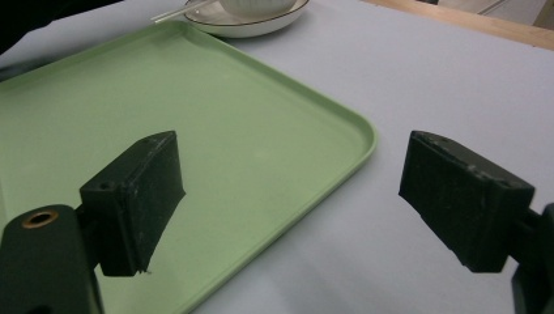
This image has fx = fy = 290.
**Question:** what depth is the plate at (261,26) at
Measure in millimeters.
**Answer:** ~352 millimetres

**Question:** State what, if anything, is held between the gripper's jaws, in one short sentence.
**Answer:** The gripper's jaws are open and hold nothing.

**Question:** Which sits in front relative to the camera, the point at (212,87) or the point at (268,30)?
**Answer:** the point at (212,87)

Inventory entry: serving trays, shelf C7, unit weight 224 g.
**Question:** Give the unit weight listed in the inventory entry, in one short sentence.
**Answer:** The listed unit weight is 224 g.

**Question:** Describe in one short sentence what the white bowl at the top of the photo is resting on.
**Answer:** The white bowl is resting on a plate.

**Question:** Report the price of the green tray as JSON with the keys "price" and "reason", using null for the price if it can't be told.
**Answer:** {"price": null, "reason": "The photo doesn't show what the tray cost."}

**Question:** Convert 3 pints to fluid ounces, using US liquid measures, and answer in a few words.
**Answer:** 48 US fluid ounces

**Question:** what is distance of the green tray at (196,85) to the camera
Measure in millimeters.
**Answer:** ~311 millimetres

